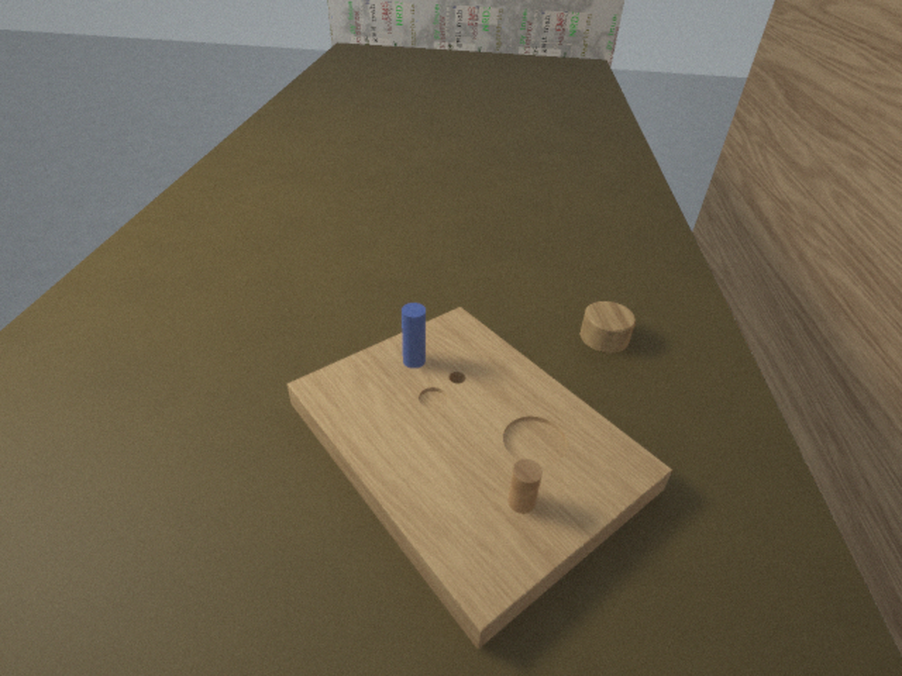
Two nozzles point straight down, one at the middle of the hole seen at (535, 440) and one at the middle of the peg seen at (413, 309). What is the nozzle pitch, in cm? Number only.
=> 10.0
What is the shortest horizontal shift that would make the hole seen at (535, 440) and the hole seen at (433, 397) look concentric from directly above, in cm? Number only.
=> 6.9
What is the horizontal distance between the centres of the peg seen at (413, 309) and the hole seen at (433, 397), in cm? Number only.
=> 3.7
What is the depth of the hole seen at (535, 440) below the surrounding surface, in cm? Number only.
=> 0.4
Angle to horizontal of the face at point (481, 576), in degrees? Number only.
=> 0
